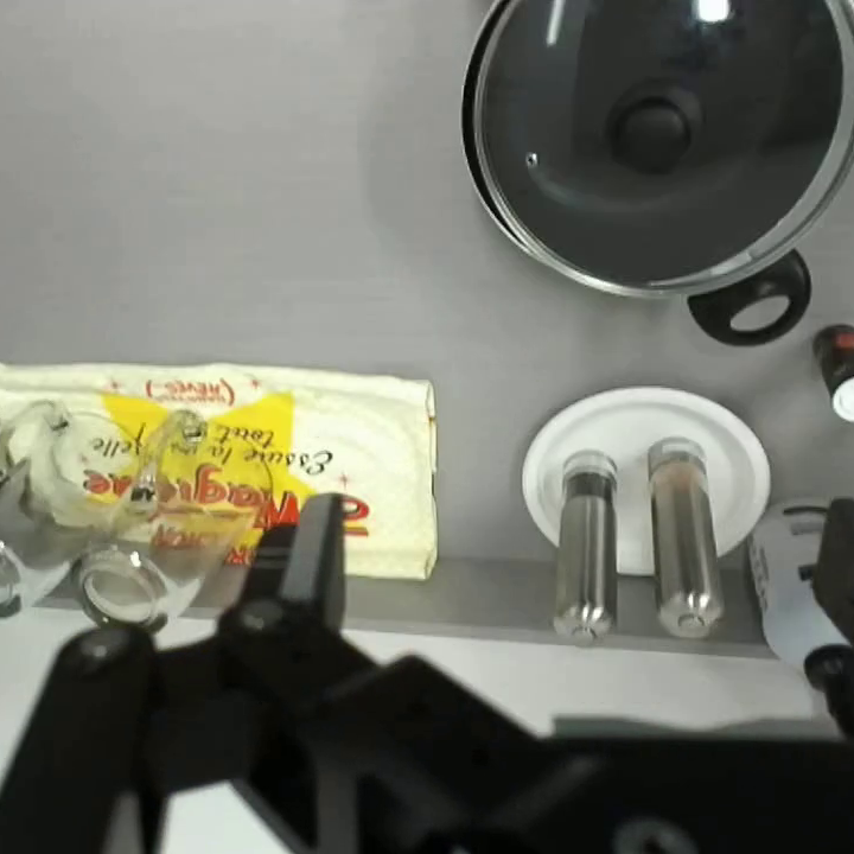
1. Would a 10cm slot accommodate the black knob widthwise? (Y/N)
Y
